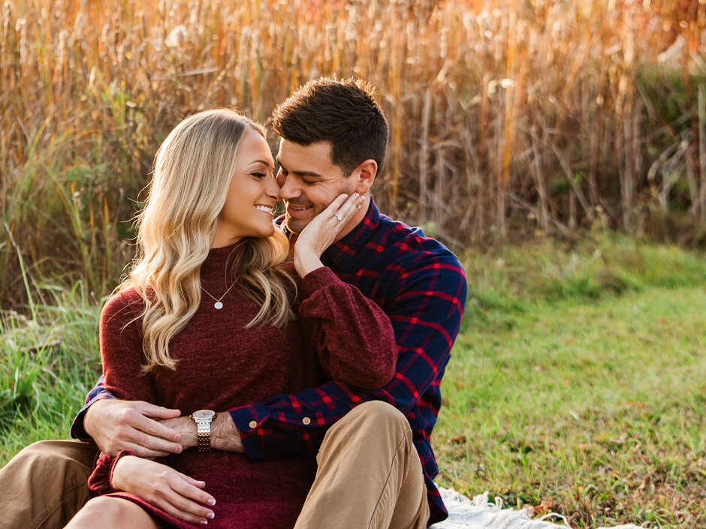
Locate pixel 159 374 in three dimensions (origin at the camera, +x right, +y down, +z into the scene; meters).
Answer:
(-0.46, 0.26, 2.48)

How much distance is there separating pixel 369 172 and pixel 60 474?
1072mm

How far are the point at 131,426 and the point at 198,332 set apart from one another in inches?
10.5

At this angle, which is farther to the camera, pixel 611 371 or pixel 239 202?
pixel 611 371

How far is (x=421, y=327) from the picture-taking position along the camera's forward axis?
2578 mm

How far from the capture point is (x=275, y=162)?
2.66 meters

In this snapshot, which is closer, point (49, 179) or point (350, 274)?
point (350, 274)

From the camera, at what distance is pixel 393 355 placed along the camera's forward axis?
2.43m

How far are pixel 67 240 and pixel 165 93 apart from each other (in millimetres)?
938

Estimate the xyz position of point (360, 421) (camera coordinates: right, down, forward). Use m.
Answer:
(0.01, 0.34, 2.29)

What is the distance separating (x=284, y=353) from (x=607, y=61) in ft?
18.9

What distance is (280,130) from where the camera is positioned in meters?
2.69

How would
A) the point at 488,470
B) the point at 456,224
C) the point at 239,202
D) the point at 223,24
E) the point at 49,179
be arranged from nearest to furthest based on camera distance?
the point at 239,202
the point at 488,470
the point at 49,179
the point at 223,24
the point at 456,224

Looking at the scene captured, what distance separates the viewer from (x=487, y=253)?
682 cm

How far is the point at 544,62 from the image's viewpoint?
7.31m

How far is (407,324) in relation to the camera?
2591 millimetres

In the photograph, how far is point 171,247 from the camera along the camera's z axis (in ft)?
8.08

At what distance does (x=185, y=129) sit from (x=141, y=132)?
2818 millimetres

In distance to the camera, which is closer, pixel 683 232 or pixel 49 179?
pixel 49 179

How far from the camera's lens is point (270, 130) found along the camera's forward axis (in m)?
2.98

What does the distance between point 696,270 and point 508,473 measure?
406 centimetres

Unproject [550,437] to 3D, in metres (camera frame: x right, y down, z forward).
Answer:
(0.74, 0.66, 4.04)

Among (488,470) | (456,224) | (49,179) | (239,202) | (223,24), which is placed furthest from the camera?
(456,224)
